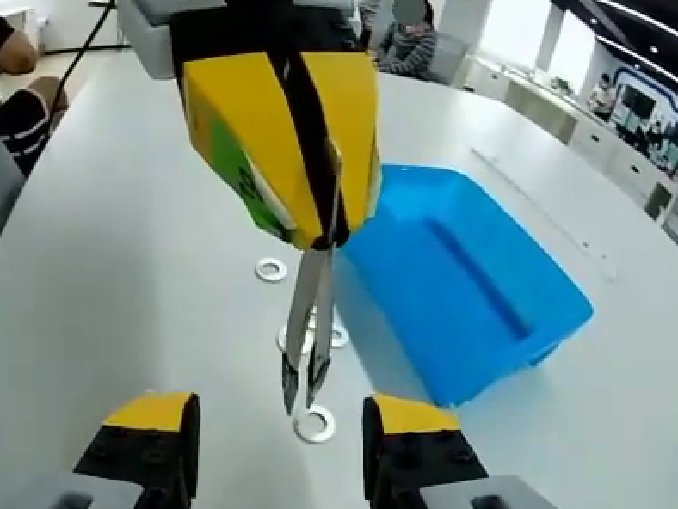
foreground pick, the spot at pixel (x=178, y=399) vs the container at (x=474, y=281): The spot at pixel (x=178, y=399).
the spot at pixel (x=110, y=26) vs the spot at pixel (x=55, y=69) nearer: The spot at pixel (x=55, y=69).
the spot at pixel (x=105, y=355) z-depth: 15 centimetres.
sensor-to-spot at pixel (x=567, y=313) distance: 21 centimetres.
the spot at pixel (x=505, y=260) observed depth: 26 centimetres.
